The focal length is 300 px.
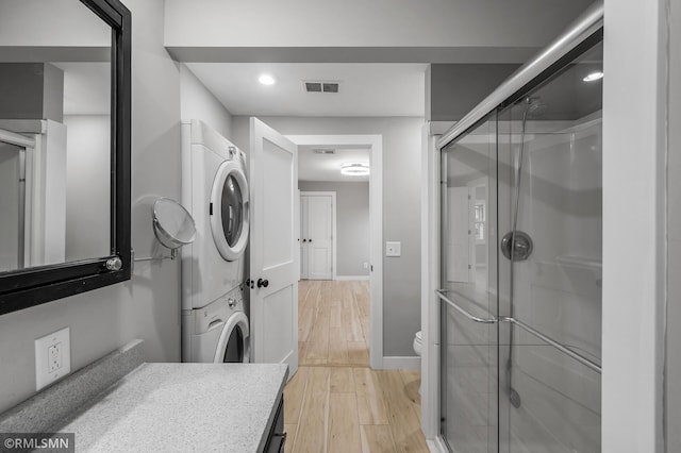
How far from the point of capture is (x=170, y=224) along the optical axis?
1.34 metres

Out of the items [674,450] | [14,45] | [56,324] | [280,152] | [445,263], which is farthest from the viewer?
[280,152]

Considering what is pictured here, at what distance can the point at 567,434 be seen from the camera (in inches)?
35.4

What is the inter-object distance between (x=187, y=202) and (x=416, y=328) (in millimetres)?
2148

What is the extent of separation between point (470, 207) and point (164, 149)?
1.50m

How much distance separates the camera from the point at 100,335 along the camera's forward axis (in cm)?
102

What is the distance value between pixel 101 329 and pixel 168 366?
0.90 feet

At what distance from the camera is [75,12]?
89 centimetres

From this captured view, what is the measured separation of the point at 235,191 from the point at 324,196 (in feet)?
18.4

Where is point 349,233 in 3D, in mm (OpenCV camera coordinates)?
(231, 176, 7691)

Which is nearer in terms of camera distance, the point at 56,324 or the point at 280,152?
the point at 56,324

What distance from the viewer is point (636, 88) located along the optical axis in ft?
1.62

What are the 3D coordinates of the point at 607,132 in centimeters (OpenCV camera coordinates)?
(49, -17, 55)

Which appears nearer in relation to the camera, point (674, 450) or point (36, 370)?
point (674, 450)

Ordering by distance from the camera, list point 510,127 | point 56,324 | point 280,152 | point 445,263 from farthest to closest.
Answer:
1. point 280,152
2. point 445,263
3. point 510,127
4. point 56,324

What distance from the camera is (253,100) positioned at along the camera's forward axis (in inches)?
99.0

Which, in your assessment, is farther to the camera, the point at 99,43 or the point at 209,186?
the point at 209,186

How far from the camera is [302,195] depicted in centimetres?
748

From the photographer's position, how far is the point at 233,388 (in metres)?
0.97

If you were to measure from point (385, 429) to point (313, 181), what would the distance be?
243 inches

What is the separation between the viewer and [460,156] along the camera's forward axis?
1.60m

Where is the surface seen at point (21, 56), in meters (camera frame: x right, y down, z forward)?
(-0.75, -0.40, 0.71)

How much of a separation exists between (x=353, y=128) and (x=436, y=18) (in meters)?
1.40
